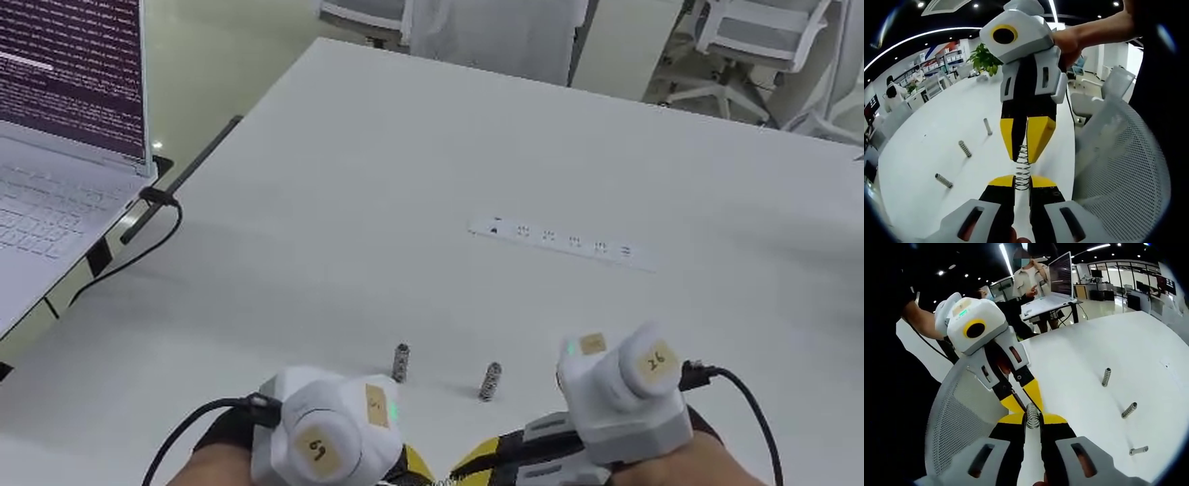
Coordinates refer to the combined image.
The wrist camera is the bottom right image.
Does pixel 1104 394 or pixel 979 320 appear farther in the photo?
pixel 1104 394

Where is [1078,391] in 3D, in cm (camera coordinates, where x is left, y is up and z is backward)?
(-12.2, -6.6, -25.5)

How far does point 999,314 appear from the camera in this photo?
4.37 inches

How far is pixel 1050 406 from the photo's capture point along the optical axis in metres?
0.254

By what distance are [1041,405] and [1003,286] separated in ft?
19.391

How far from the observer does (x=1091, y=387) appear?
0.249 meters

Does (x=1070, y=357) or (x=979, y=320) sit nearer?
(x=979, y=320)

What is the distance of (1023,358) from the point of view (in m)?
0.145

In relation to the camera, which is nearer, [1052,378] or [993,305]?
[993,305]

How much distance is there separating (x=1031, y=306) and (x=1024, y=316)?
0.171m

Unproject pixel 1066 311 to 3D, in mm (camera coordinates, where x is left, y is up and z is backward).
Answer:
(-1048, 1662, -2773)

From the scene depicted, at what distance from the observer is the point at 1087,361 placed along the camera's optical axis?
31.7 centimetres

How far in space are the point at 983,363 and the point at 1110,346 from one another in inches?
16.46

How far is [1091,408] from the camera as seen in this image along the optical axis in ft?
0.689

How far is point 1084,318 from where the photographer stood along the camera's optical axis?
221.8cm

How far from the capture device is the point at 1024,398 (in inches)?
11.78

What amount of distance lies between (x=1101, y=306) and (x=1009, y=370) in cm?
405.3
